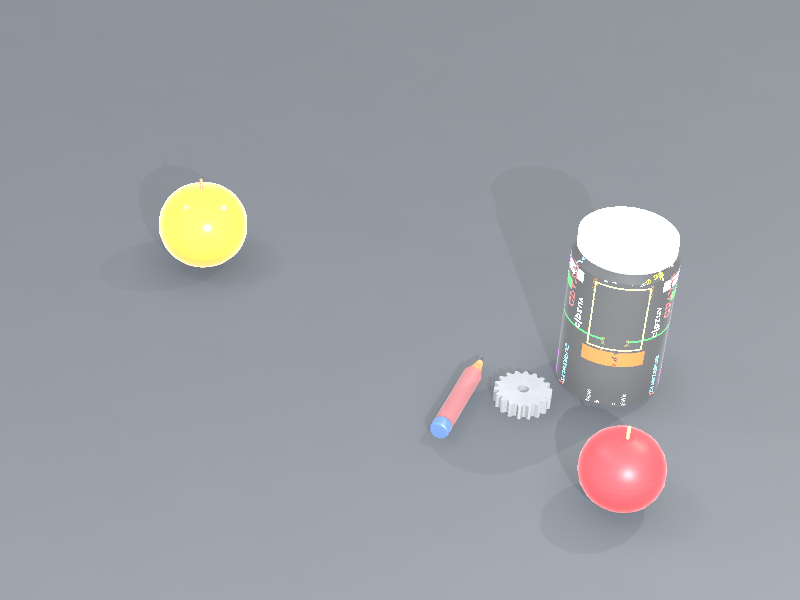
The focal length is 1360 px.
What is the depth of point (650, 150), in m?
1.400
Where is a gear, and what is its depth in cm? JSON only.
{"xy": [522, 395], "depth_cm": 104.6}
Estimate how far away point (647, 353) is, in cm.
102.7
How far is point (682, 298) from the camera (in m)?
1.183
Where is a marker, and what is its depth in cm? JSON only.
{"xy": [457, 400], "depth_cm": 103.5}
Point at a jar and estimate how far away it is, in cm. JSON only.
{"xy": [618, 306], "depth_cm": 99.6}
